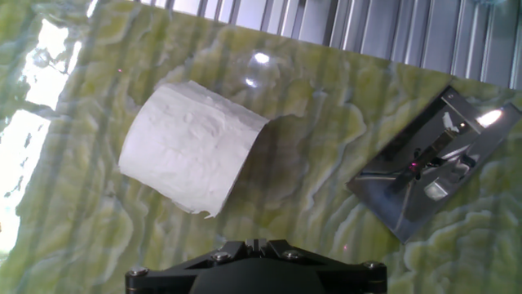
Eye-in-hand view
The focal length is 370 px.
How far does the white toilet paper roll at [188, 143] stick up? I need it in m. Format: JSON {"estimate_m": 0.099}
